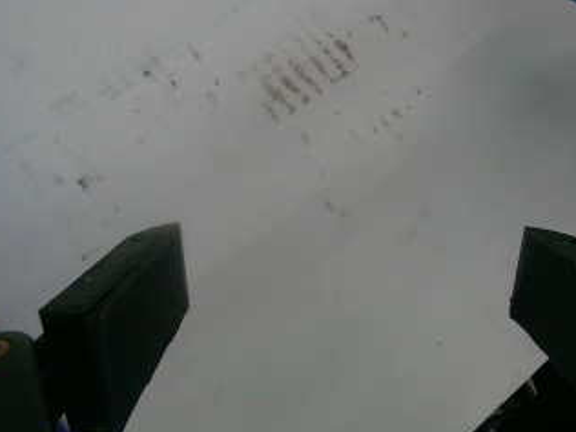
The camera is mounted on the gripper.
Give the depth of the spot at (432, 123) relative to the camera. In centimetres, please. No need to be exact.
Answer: About 26 centimetres.
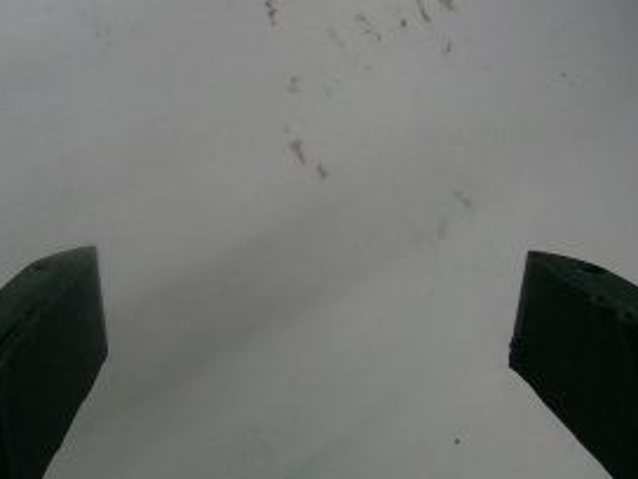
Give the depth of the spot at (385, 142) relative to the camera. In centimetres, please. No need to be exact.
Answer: About 17 centimetres.
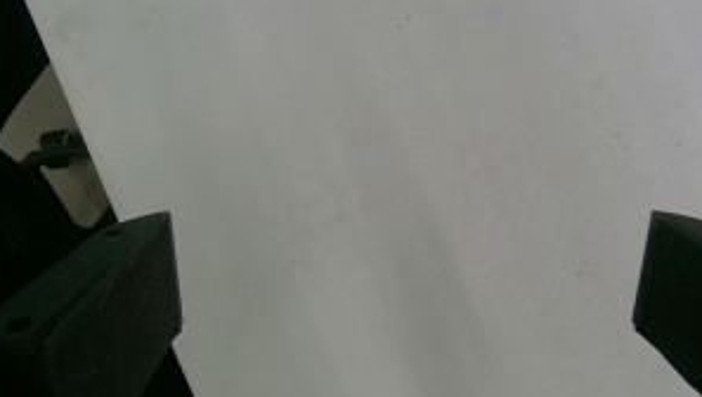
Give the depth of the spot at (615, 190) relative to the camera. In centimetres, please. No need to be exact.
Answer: About 20 centimetres.
